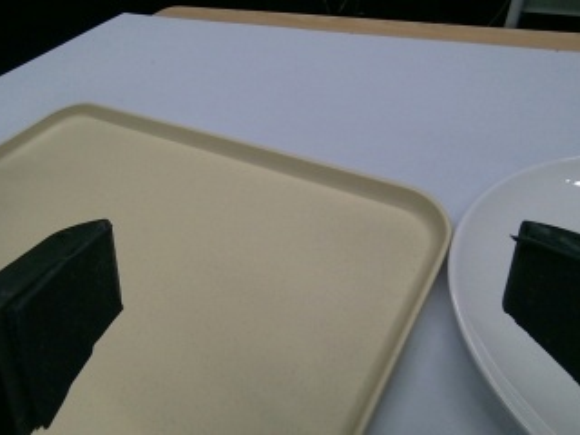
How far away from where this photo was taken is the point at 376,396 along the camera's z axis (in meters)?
0.159

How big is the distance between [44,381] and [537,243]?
0.094 metres

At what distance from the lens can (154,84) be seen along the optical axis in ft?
1.376

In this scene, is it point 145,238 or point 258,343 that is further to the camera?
point 145,238

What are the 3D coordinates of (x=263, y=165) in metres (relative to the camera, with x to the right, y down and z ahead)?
(-0.019, -0.038, 0.286)

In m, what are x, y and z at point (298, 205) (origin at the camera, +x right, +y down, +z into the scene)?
(0.005, -0.008, 0.256)

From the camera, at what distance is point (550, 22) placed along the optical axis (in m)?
1.504

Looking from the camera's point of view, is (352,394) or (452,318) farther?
(452,318)

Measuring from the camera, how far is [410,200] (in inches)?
9.31

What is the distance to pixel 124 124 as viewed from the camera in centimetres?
35.7

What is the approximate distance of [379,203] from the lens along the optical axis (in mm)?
246

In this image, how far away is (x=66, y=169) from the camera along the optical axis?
0.322 m

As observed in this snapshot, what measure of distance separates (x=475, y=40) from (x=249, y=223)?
1.191ft

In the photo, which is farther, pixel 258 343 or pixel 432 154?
pixel 432 154

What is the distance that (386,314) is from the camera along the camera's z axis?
7.65 inches

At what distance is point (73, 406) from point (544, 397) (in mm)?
204

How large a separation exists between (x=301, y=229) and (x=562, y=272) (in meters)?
0.171

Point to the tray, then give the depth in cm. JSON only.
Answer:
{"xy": [191, 263], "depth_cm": 23.4}
